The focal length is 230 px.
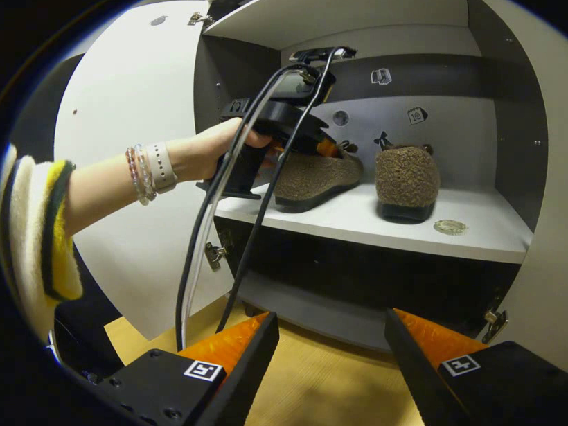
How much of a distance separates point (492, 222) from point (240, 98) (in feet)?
1.70

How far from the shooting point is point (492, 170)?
0.27m

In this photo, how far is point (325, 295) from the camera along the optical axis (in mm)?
377

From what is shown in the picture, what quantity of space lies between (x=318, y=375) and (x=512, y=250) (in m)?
0.39

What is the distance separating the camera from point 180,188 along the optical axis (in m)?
0.35

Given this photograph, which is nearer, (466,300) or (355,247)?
(466,300)

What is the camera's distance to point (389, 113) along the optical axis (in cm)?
37.3

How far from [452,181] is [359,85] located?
307mm

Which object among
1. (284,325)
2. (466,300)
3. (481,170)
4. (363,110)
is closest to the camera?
(466,300)

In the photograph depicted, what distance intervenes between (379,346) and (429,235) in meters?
0.20

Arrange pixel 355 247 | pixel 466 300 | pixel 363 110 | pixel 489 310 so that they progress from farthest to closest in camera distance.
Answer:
1. pixel 355 247
2. pixel 363 110
3. pixel 466 300
4. pixel 489 310

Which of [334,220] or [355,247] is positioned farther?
[355,247]

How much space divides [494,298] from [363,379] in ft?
0.93

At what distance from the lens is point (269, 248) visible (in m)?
0.54

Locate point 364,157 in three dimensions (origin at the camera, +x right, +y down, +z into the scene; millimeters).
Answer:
(172, -141, 450)

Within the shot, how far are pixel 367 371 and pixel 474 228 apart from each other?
0.34 metres

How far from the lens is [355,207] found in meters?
0.28

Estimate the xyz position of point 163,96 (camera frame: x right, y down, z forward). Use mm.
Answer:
(-220, -220, 284)

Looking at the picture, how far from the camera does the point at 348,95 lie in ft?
1.35

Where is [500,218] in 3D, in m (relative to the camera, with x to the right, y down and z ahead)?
(0.252, 0.005, 0.166)

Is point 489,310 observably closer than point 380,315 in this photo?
Yes

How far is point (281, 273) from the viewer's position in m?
0.47

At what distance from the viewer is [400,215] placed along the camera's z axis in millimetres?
209
